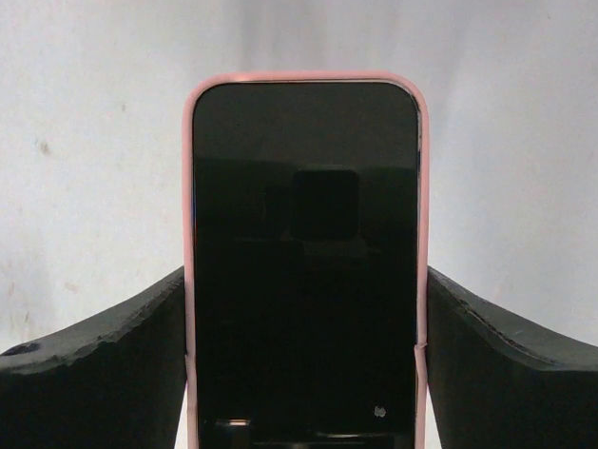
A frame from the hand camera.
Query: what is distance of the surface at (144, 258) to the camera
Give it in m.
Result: It's about 0.221 metres away.
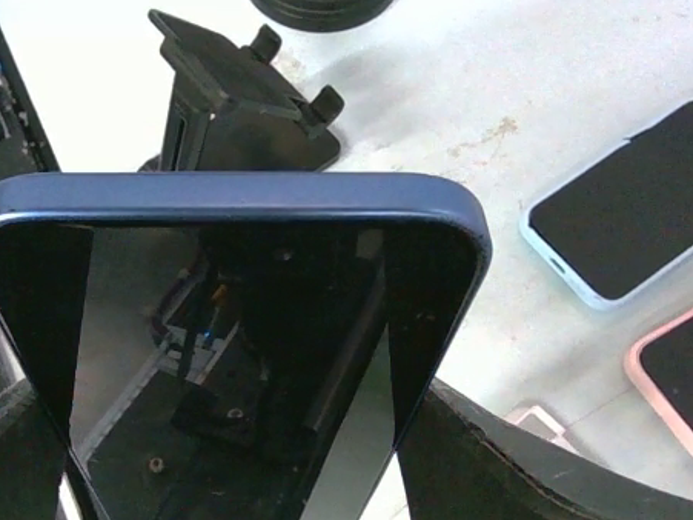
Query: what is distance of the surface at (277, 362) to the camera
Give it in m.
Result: It's about 0.108 metres away.
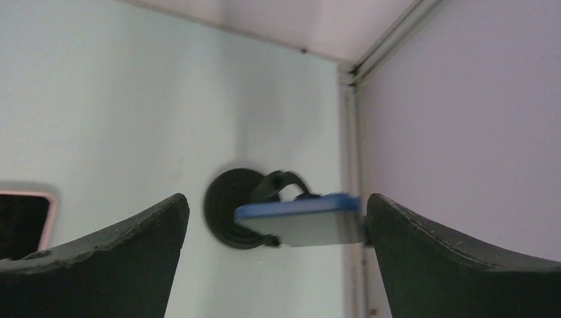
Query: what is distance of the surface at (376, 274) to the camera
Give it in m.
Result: It's about 0.497 metres away.
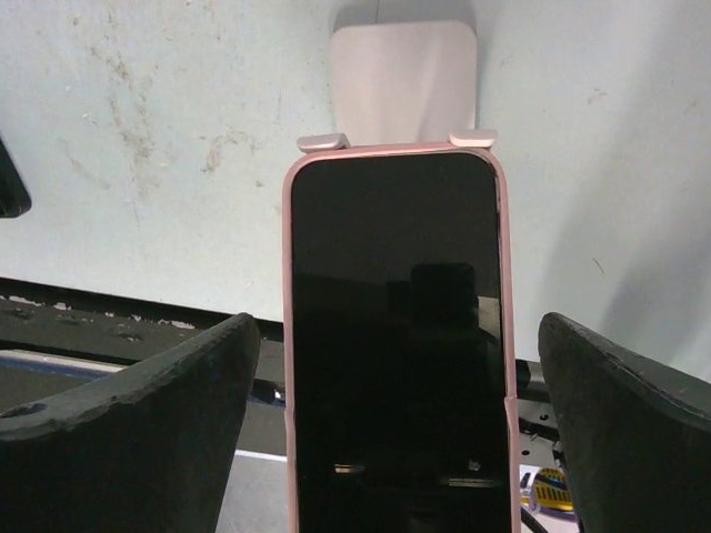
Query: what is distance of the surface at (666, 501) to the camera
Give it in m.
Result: It's about 0.074 metres away.
